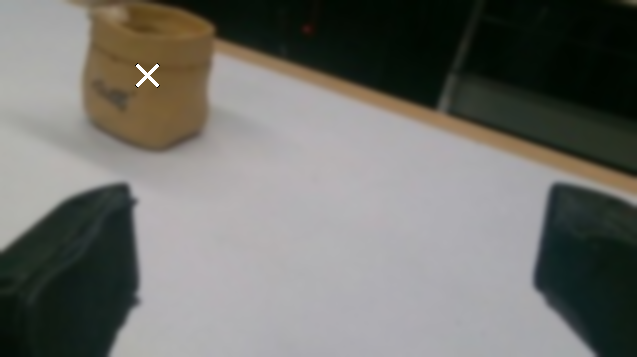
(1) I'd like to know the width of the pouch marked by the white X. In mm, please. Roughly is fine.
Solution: 79
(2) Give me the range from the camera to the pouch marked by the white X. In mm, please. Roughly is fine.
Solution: 293
